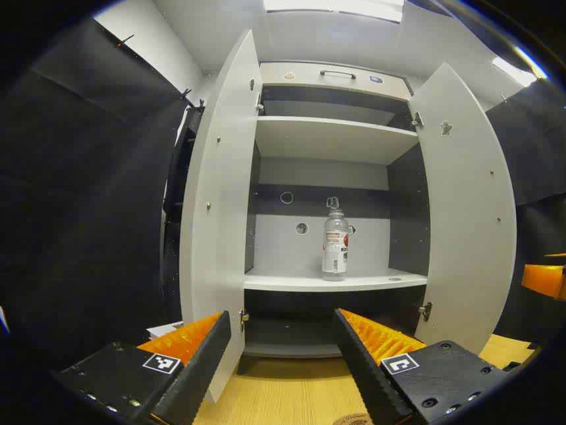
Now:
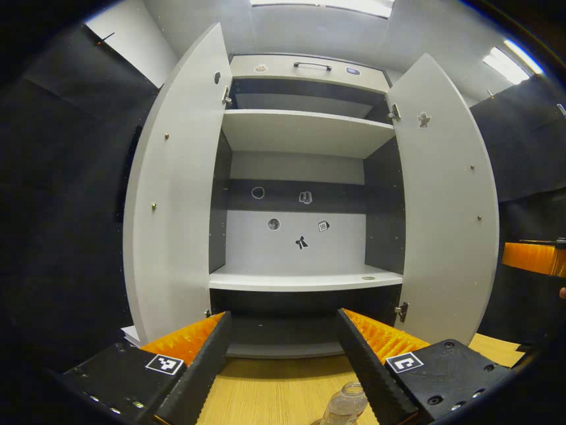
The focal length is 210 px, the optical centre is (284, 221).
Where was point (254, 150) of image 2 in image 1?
[282, 155]
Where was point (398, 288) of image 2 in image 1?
[422, 289]
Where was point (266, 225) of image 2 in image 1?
[294, 229]
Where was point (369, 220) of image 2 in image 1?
[394, 225]
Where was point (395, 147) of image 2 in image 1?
[419, 154]
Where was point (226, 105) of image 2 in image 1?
[259, 111]
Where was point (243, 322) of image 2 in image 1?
[270, 322]
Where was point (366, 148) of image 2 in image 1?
[389, 154]
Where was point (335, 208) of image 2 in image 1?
[360, 213]
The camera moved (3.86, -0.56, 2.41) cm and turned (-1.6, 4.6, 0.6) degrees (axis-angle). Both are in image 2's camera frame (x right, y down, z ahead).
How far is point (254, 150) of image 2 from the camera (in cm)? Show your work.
In image 1: (282, 155)
Lens distortion: too large to triangulate
Estimated depth: about 67.7 cm
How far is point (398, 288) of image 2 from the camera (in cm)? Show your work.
In image 1: (422, 289)
Lens distortion: too large to triangulate
Estimated depth: about 44.5 cm
